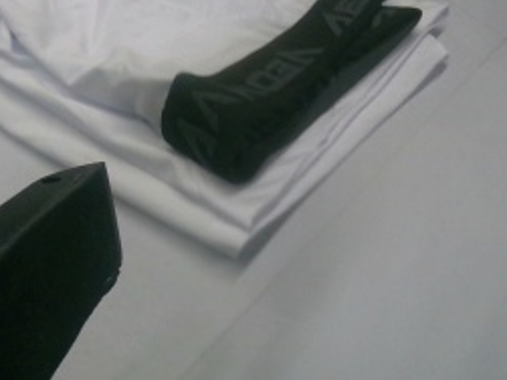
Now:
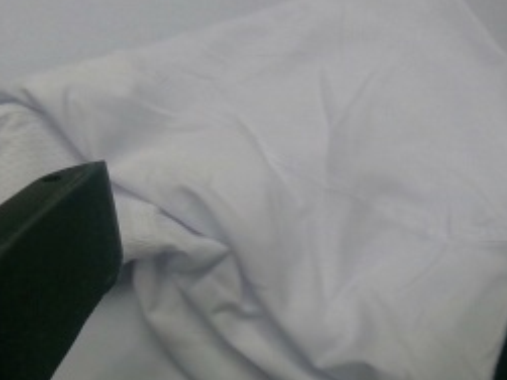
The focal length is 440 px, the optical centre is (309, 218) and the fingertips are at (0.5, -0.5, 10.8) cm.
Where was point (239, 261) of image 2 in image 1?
[6, 20]
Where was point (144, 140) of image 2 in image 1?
out of view
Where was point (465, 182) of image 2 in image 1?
out of view
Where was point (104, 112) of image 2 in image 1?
out of view
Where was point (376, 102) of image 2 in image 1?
out of view
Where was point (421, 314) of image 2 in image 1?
[166, 58]
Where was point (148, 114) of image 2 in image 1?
out of view
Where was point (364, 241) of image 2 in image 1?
[128, 21]
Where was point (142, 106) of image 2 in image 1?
out of view
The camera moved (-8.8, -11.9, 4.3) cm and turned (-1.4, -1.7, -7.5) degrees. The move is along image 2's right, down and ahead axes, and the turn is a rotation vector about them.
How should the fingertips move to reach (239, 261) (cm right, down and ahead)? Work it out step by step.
In image 1: (6, 20)
Lens distortion: small
With the camera's turn undone = (6, 20) rotated by (1.4, 1.7, 7.5) degrees = (50, -26)
Disparity in y = -26 - 261 = -287 px
Pixels from centre = -26 - 218 = -244 px
Depth = (focal length * move down - pixels from centre * move ahead) / disparity = (440 * (-11.9) - (-244) * 4.3) / (-287) = (-5236 - (-1049.2)) / (-287) = -4186.8 / (-287) = 14.6 cm
Right of the camera = (x - centre x) * depth / focal length = (239 - 309) * 14.6 / 440 = -2.3 cm
Down from the camera = (y - centre y) * depth / focal length = (261 - 218) * 14.6 / 440 = 1.4 cm
Offset = (right, down, depth) - fingertips = (-2.3, 1.4, 14.6) - (0.5, -0.5, 10.8) = (-2.8, 1.9, 3.8) cm
If I closed now, would that point be between the fingertips? no
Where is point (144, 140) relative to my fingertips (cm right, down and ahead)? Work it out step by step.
In image 1: out of view, so can't triangulate
Depth ≈ 16.2 cm
Right of the camera = (x - centre x) * depth / focal length = (144 - 309) * 16.2 / 440 = -6.1 cm
Down from the camera = (y - centre y) * depth / focal length = (140 - 218) * 16.2 / 440 = -2.9 cm
Offset = (right, down, depth) - fingertips = (-6.1, -2.9, 16.2) - (0.5, -0.5, 10.8) = (-6.6, -2.4, 5.4) cm
If I closed now, would that point be between the fingertips? no
